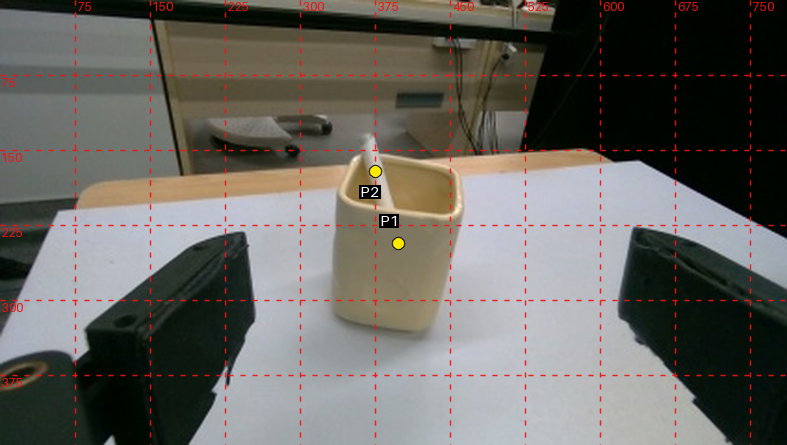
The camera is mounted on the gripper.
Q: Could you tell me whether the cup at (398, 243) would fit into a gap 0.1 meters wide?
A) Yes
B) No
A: A
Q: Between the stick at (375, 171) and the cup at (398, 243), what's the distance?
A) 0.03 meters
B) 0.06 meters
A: B
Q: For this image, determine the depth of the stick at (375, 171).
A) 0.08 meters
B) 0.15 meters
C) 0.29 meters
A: C
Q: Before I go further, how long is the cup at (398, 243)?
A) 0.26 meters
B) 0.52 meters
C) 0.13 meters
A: C
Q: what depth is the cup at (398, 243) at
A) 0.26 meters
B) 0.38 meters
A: A
